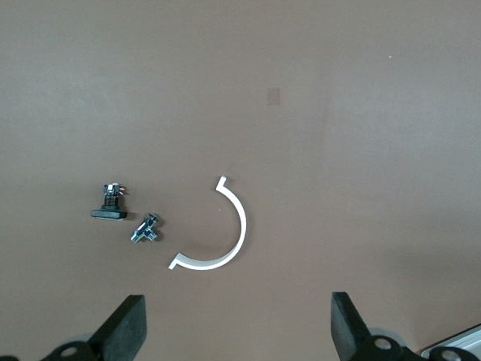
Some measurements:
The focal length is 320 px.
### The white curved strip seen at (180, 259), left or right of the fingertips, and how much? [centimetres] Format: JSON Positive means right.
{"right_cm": -13.6}

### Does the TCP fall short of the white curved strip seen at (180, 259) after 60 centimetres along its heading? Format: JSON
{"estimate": false}

